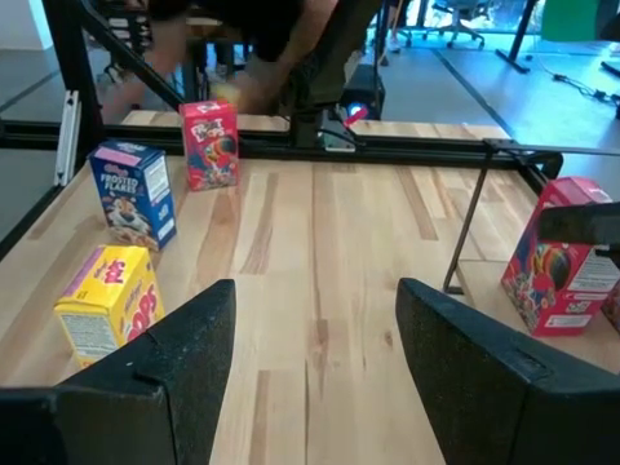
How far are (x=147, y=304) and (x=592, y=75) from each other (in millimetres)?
4734

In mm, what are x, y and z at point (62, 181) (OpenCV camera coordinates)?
(-374, -77, 612)

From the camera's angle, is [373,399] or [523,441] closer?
[523,441]

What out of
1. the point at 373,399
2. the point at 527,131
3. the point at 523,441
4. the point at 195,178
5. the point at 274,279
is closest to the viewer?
the point at 523,441

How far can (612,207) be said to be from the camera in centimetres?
23.0

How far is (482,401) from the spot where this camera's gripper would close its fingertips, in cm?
4.6

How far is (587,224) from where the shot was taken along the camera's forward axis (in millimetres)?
224

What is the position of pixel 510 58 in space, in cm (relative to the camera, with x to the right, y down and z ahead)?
(197.6, -171.4, 420.3)

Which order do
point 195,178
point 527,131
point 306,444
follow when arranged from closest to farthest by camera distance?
point 306,444
point 195,178
point 527,131

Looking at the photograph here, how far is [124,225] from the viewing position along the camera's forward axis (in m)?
0.499

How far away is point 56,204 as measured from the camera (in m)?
0.573

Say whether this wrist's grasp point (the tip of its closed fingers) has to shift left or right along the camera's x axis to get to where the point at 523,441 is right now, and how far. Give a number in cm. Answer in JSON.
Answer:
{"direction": "right", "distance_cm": 2.6}

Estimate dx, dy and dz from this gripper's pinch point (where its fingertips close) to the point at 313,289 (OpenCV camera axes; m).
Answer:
(-0.002, 0.047, 0.364)

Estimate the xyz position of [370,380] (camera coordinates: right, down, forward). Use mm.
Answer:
(54, 135, 386)

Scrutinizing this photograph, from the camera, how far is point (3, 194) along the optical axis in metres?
0.609

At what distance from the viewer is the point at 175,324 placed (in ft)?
0.250

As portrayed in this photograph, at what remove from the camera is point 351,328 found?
0.433m

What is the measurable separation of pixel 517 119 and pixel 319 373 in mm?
3230

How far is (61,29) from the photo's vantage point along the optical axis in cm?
60.0

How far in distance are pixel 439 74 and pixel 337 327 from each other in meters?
3.974

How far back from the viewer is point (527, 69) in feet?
13.315

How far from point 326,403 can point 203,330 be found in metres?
0.320

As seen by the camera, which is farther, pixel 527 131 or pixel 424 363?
pixel 527 131

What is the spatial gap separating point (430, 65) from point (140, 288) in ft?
14.240

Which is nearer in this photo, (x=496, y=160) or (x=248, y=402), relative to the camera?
(x=248, y=402)

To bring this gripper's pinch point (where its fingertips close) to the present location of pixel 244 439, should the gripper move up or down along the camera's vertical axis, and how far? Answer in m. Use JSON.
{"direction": "down", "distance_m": 0.149}

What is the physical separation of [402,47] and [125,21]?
132.76 inches
